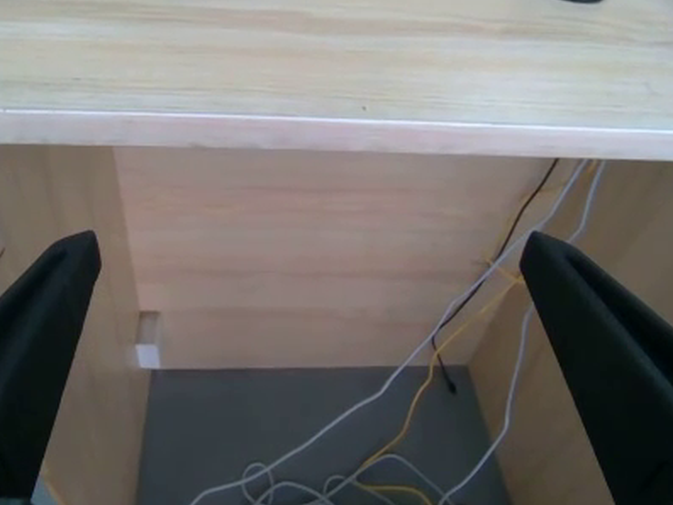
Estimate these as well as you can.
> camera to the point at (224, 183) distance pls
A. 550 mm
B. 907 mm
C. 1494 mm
B
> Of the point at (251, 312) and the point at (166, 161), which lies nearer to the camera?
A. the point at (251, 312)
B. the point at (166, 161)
B
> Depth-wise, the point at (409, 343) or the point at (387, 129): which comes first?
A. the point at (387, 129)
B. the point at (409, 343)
A
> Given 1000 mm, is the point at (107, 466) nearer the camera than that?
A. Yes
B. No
A
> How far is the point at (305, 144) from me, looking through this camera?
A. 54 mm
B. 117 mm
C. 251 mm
C
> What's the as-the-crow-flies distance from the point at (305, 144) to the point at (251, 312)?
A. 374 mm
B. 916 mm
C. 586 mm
B
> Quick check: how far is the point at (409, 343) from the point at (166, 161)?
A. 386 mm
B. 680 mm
B
